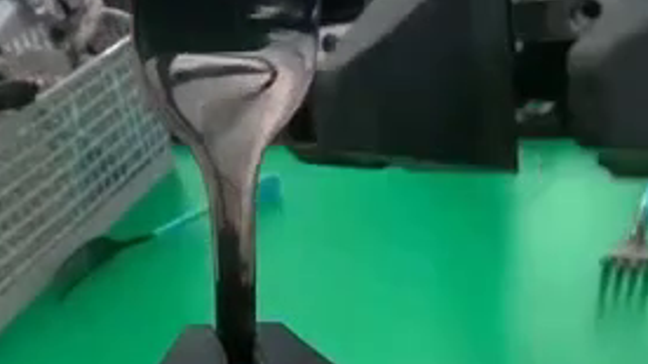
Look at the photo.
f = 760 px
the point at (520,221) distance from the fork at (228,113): 0.464 m.
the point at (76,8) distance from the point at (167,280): 0.271 m.
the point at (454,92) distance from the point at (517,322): 0.323 m.
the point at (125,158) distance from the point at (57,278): 0.126 m.
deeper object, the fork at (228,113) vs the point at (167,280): The point at (167,280).
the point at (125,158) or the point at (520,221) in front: The point at (520,221).
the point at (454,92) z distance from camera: 0.156 m.
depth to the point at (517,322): 0.453 m.
